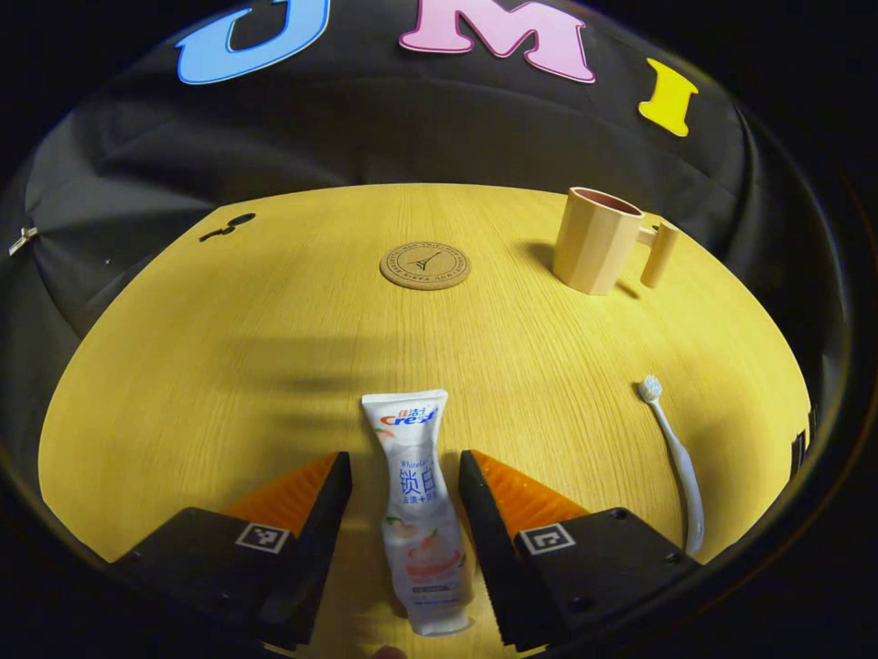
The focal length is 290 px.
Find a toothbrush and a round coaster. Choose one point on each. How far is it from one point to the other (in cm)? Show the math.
Toothbrush: pixel (649, 387), depth: about 16.2 cm
Round coaster: pixel (426, 266), depth: about 28.2 cm
Difference in the image plane: about 20.5 cm
Depth difference = 28.2 - 16.2 = 12.0 cm
Distance = sqrt(difference in the image plane^2 + depth difference^2) = sqrt(20.5^2 + 12.0^2) = 23.8 cm
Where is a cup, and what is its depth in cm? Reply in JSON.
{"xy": [601, 230], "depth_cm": 19.9}
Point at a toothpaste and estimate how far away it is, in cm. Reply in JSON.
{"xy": [405, 424], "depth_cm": 14.7}
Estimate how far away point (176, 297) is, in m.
0.26
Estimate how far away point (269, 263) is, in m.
0.30
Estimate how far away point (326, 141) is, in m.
0.40
